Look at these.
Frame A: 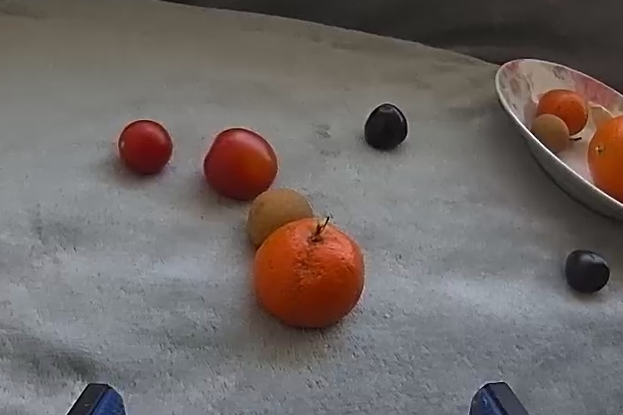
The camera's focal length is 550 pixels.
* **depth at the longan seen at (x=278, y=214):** 222 mm
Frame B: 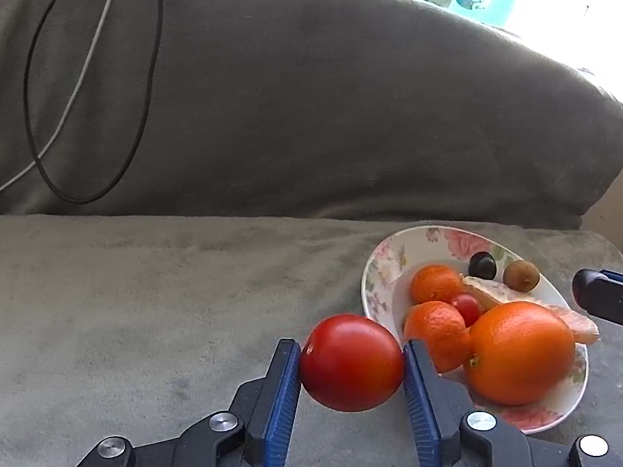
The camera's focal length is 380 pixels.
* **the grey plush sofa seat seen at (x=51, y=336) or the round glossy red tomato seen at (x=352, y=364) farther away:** the grey plush sofa seat
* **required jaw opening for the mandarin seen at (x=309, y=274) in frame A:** 41 mm
